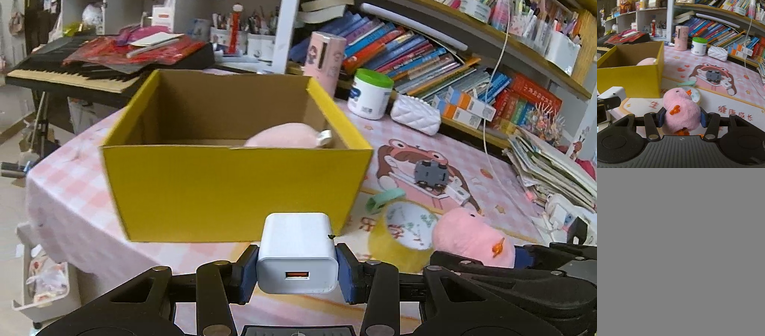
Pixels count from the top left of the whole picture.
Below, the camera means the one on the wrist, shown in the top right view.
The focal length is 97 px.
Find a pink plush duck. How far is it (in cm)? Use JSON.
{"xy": [681, 109], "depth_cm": 10.5}
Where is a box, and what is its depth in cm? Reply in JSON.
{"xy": [625, 80], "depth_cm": 23.5}
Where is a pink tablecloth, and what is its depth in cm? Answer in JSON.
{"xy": [723, 101], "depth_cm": 31.0}
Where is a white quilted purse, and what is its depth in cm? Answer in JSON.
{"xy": [718, 53], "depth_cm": 52.3}
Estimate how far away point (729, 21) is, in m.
0.520
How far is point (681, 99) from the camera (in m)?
0.119
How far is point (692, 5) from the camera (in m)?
0.466
